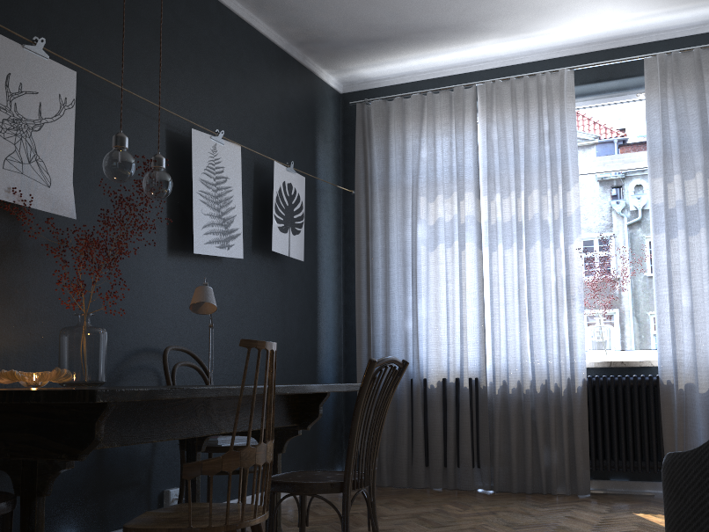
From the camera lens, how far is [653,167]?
4865 millimetres

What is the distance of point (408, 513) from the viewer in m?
4.26

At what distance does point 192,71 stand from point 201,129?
1.03 feet

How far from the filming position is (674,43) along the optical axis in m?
5.09

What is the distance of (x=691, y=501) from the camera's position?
1558 millimetres

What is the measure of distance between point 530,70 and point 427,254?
1486mm

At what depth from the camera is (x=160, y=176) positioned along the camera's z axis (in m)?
2.96

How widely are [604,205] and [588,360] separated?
109 centimetres

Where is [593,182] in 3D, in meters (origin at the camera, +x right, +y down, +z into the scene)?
(1.67, -0.58, 5.40)

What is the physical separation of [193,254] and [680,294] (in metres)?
2.89

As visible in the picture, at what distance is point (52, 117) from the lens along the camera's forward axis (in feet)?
10.7

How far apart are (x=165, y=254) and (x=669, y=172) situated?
3060 millimetres

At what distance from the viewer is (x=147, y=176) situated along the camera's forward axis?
117 inches

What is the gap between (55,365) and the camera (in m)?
3.31

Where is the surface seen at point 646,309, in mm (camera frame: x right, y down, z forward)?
(1953, 288, 5142)

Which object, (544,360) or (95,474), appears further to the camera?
(544,360)

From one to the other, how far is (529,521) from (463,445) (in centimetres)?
119

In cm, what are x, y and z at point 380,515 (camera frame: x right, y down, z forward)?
(14, 136, 422)

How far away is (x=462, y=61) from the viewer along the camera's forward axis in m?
5.60

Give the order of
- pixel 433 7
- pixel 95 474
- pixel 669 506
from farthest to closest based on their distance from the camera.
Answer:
pixel 433 7 > pixel 95 474 > pixel 669 506

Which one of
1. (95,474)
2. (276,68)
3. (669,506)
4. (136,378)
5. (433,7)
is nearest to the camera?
(669,506)

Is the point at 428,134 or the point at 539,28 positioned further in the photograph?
the point at 428,134

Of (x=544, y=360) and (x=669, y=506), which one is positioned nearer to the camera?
(x=669, y=506)
